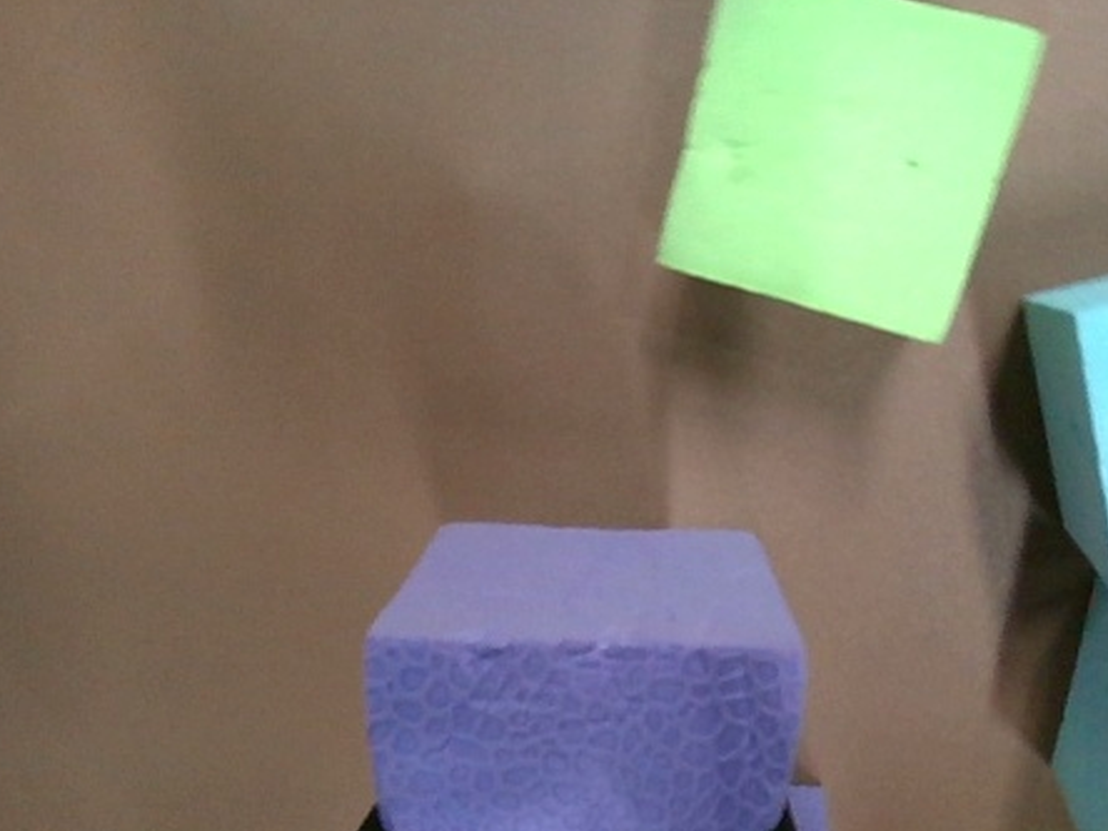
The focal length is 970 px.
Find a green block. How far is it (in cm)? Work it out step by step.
Location: (857, 113)
Endpoints: (692, 112), (997, 189)
Size in the image = √((997 - 692)² + (189 - 112)²) = 315 px
Real size ≈ 6.1 cm
Depth = focal length · real size / size in the image = 970 · 6.1 / 315 = 18.8 cm
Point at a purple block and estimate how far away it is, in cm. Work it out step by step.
Location: (585, 694)
Endpoints: (378, 772), (787, 779)
Size in the image = √((787 - 378)² + (779 - 772)²) = 409 px
Real size ≈ 5.5 cm
Depth = focal length · real size / size in the image = 970 · 5.5 / 409 = 13.0 cm
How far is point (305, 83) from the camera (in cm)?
26.0
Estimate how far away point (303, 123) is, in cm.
26.2
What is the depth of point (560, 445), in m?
0.270
